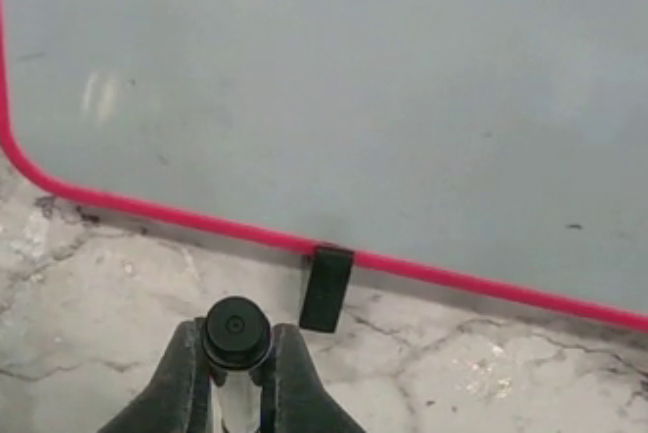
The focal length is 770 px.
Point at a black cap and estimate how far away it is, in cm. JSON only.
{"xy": [239, 328], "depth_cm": 11.9}
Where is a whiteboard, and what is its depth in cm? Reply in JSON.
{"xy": [553, 32], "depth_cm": 19.8}
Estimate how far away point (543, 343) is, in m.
0.280
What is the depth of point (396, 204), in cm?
24.1
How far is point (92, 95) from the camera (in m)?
0.233
